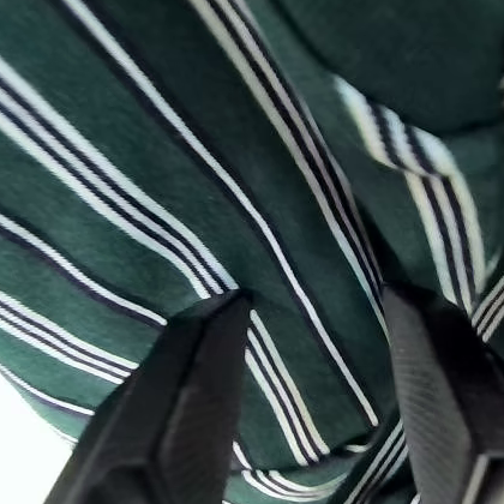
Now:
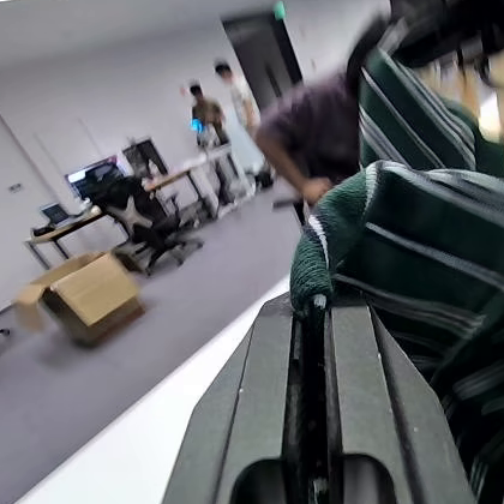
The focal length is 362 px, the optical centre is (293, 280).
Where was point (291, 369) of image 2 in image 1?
on the gripper
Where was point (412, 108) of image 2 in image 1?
moved
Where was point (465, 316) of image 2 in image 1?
moved
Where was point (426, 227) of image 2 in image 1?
moved
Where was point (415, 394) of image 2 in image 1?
on the gripper
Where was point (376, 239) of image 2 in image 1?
moved
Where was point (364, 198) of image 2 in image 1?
moved
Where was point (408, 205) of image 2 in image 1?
moved
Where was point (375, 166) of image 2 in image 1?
moved
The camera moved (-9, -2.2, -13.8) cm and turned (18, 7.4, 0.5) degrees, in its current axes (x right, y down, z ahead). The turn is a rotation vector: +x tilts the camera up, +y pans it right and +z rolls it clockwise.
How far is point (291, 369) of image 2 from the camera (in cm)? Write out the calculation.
In image 1: it moves with the camera, so can't triangulate
Depth by eye ≈ 6.7 cm
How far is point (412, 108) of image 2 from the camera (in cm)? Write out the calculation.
In image 1: it moved, so can't triangulate
Depth by eye ≈ 14.4 cm
